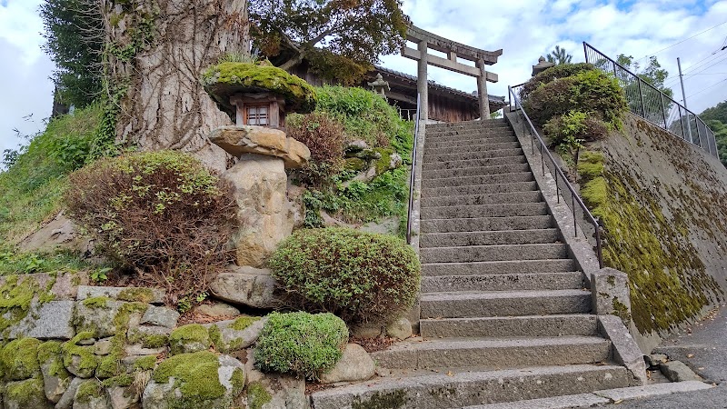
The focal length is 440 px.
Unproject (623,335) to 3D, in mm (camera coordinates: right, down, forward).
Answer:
(2495, 1259, 4219)

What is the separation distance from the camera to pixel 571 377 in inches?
150

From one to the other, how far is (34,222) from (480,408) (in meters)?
7.01

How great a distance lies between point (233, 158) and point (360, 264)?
161 inches

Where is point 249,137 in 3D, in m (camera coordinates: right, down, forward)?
(-1.29, -0.76, 5.00)

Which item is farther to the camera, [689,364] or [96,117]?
[96,117]

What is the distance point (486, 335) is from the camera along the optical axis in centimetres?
459

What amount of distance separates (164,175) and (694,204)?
1179 centimetres

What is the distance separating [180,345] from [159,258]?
1083 mm

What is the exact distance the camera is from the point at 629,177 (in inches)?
333

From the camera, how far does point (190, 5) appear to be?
24.2 feet

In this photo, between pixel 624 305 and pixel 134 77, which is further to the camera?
pixel 134 77

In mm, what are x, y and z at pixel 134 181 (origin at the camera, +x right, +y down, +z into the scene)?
(-2144, -217, 4113)

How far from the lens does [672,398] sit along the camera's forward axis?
11.4ft

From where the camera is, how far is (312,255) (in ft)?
13.2

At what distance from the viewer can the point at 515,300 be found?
15.8 feet

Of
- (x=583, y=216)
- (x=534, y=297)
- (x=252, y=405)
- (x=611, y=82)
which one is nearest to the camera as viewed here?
(x=252, y=405)

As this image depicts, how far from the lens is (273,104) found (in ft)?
17.5

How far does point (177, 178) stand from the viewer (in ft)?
14.1

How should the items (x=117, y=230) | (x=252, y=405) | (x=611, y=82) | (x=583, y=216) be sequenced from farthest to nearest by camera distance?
(x=611, y=82)
(x=583, y=216)
(x=117, y=230)
(x=252, y=405)

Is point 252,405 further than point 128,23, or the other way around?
point 128,23

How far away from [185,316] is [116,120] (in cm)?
493

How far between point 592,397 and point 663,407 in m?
0.47
